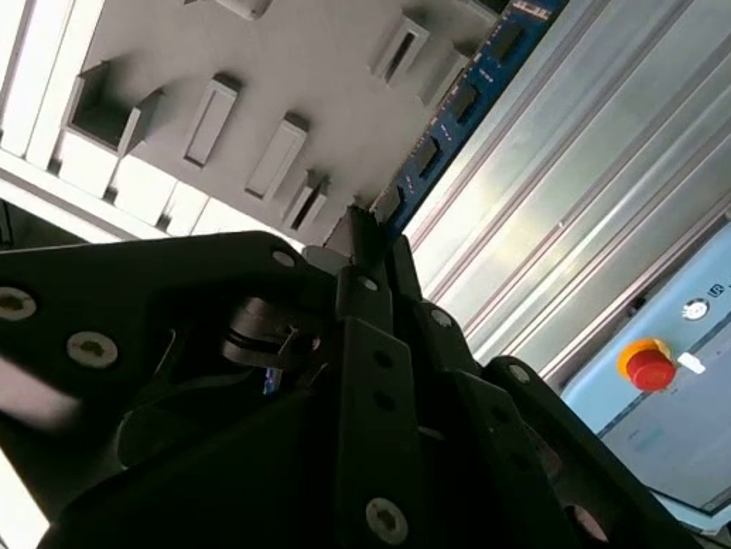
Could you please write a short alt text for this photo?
A black robotic gripper reaches towards a grey slotted fixture on a ribbed metal work surface, with a light blue control panel at the side.
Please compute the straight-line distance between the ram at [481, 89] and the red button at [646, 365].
312 mm
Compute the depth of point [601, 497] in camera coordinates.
103 mm
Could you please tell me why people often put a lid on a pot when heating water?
A lid keeps heat and steam in, so the water boils sooner and less energy is used.
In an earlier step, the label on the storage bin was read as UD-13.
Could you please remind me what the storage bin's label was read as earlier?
The storage bin's label was read as UD-13.
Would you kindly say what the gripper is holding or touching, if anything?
The gripper's fingertips are at the end of a narrow blue circuit board with dark chips, and appear to be gripping or touching it.
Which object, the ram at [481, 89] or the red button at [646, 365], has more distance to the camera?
the red button
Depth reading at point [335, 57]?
328 mm
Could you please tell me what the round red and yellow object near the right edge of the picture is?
It is a red push button with a yellow base, which looks like an emergency stop.
